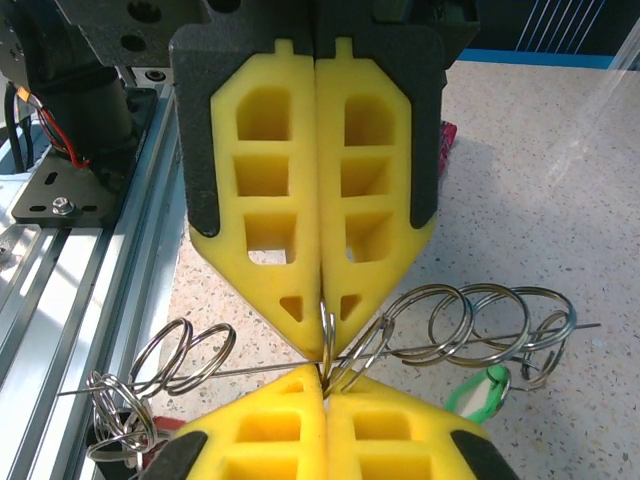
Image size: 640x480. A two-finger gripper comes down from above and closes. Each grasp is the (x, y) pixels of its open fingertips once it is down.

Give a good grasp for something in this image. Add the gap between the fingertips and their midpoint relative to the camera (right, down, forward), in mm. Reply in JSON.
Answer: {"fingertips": [[117, 409], [221, 343]], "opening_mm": 60, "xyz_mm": [-80, 70, 209]}

